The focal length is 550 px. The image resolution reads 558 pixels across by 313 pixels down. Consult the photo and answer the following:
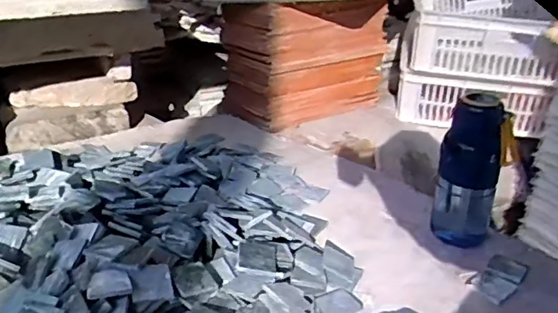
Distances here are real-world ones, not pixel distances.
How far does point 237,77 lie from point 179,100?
1.738 ft

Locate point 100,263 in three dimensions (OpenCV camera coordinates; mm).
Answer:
(-211, 126, 650)

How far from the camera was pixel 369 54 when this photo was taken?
1.438m

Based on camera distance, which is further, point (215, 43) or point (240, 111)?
point (215, 43)

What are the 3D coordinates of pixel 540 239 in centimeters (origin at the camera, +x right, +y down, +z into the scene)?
(57.5, 18.3, 120.7)

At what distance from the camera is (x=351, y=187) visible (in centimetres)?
103.5

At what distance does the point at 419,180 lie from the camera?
1282 millimetres

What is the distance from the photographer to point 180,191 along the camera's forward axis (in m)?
0.958

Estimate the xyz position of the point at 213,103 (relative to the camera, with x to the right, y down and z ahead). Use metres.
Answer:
(-0.242, -0.196, 2.040)

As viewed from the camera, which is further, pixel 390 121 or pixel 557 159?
pixel 390 121

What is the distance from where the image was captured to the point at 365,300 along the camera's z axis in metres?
0.731

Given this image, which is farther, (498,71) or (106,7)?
(498,71)

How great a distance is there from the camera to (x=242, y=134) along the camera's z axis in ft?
4.377

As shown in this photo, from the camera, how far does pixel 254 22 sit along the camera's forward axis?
57.94 inches

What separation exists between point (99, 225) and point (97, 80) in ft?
2.427

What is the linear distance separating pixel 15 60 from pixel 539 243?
119.6cm

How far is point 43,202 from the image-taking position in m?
0.828

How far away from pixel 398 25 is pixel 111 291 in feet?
5.141

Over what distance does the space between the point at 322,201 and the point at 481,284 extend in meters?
0.321

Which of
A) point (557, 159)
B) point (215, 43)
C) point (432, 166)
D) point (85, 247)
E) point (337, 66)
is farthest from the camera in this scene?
point (215, 43)

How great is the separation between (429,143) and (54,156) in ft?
2.675

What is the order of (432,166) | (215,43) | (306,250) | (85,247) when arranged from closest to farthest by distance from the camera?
(85,247) → (306,250) → (432,166) → (215,43)

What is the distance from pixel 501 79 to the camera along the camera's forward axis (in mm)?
1199
